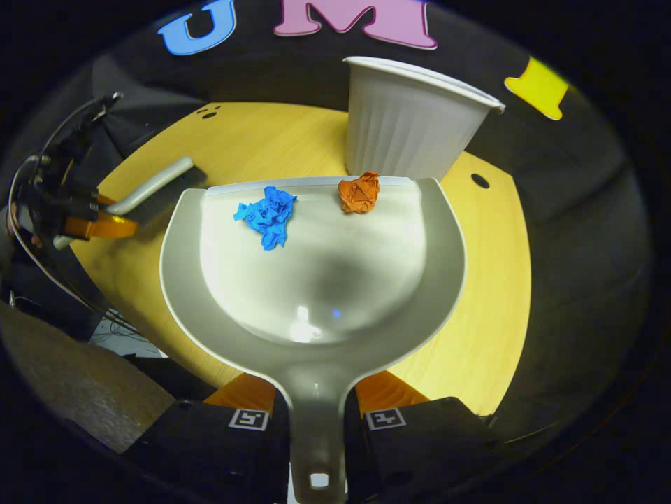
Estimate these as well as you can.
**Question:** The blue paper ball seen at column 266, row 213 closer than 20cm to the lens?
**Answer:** yes

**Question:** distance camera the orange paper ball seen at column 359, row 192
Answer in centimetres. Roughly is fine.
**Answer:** 16cm.

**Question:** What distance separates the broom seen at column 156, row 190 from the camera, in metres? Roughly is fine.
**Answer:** Somewhere near 0.15m.

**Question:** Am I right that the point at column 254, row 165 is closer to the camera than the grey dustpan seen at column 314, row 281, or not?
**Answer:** no

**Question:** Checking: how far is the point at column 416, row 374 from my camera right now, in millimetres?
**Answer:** 156mm.

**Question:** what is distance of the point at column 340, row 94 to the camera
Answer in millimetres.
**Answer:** Approximately 329mm.

